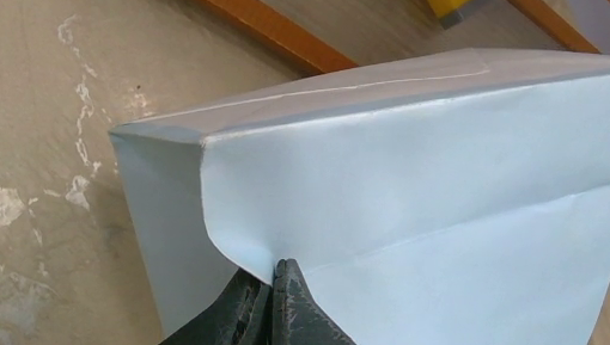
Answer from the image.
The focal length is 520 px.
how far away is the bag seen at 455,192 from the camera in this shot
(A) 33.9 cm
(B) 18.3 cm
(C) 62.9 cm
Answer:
(B)
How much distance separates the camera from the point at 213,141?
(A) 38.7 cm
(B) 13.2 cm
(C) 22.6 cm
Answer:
(B)
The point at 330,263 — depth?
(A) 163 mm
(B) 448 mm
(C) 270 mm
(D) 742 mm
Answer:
(A)
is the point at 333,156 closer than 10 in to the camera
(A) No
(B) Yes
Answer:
(B)
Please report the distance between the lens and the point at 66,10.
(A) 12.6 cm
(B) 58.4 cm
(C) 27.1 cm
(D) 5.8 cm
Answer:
(C)
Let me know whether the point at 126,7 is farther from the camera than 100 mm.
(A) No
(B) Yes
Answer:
(B)
